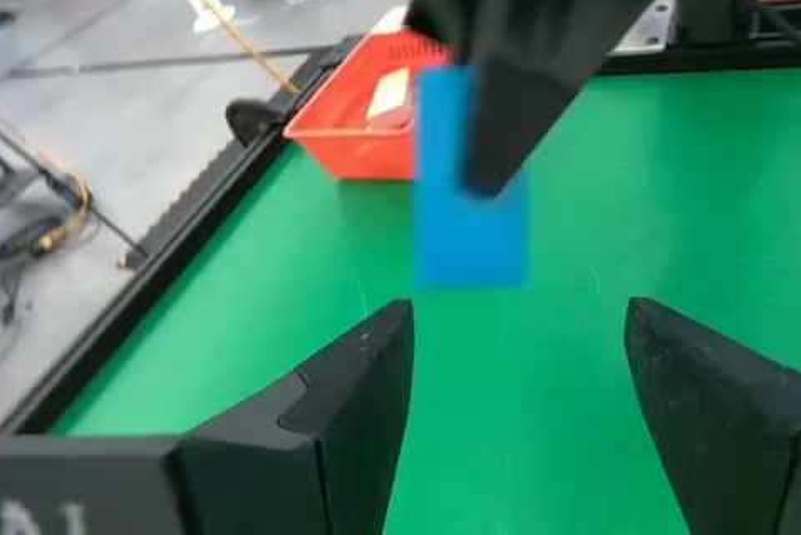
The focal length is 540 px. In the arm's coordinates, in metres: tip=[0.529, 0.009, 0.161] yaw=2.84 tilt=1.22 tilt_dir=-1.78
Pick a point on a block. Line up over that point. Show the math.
Block: pixel (468, 217)
Where the gripper would land: below the picture
Gap right in the picture ≈ -0.014 m
Gap up in the picture ≈ 0.055 m
Picture right, in the arm's axes = (cos(yaw), sin(yaw)) = (cos(2.84), sin(2.84)) = (-0.955, 0.297)
Picture up, in the arm's axes = (-sin(yaw), cos(yaw)) = (-0.297, -0.955)
Move = gap right × picture right + gap up × picture up = -0.014 × (-0.955, 0.297) + 0.055 × (-0.297, -0.955) = (-0.003, -0.057) m
Target = tip + move = (0.529, 0.009) + (-0.003, -0.057) = (0.526, -0.048) m
Length of the move = √((-0.003)² + (-0.057)²) = 0.057 m
Lined up already (within 0.02 m)? 0.057 ≥ 0.02, so no
